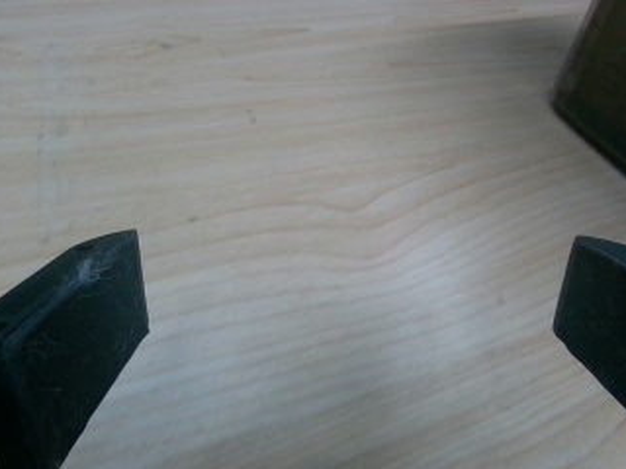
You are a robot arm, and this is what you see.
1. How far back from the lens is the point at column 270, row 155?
0.201 m
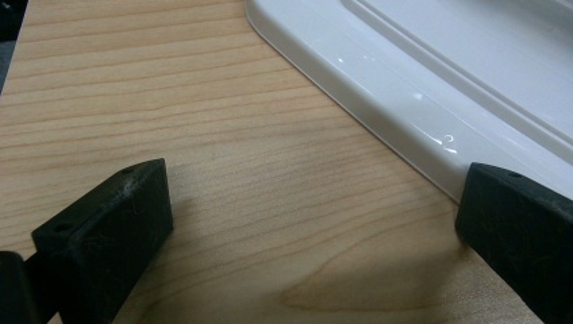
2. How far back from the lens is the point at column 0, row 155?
0.108 m
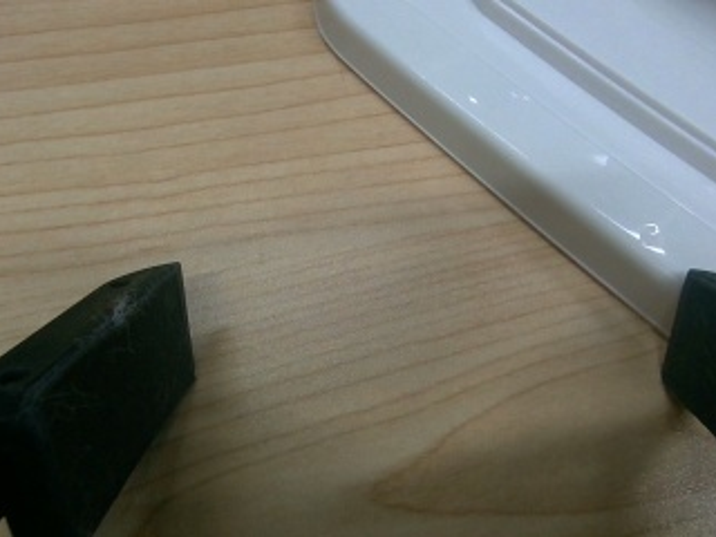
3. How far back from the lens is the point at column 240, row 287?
0.107 m
